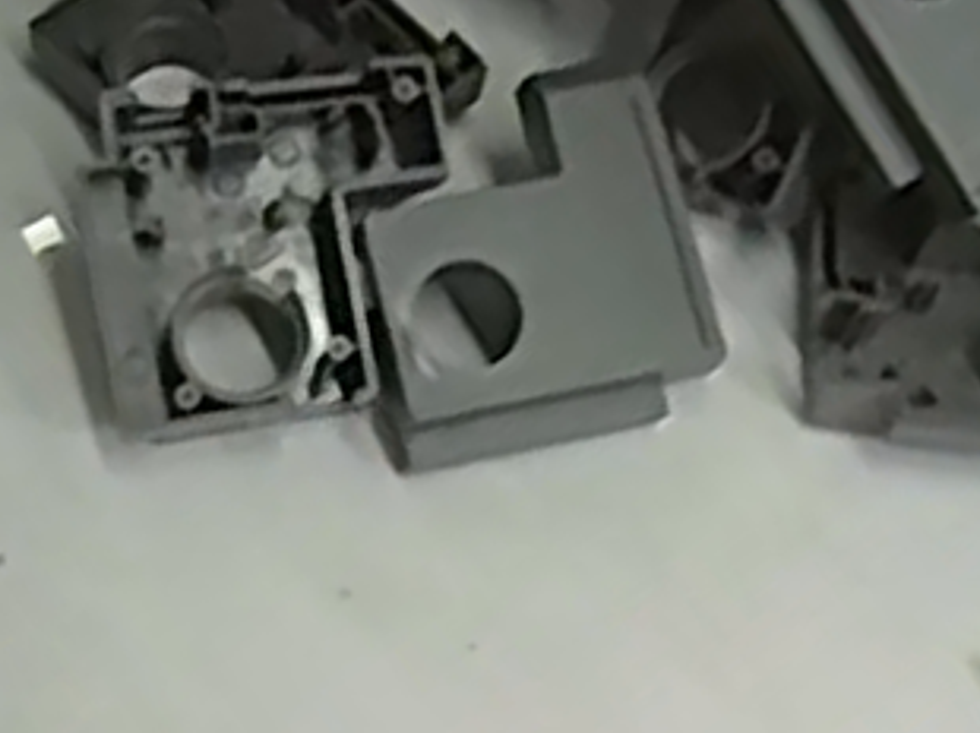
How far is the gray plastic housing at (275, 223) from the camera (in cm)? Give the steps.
Edge pixels: (258, 79), (258, 424)
Actual span ≈ 7.7 cm
Apparent span = 424 - 79 = 345 px
Focal length ≈ 2000 px
Depth = focal length × actual span / apparent span = 2000 × 7.7 / 345 = 44.6 cm
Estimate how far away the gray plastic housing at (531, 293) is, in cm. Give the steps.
Edge pixels: (538, 76), (625, 429)
Actual span ≈ 8.2 cm
Apparent span = √((625 - 538)² + (429 - 76)²) = 364 px
Depth = focal length × actual span / apparent span = 2000 × 8.2 / 364 = 45.1 cm
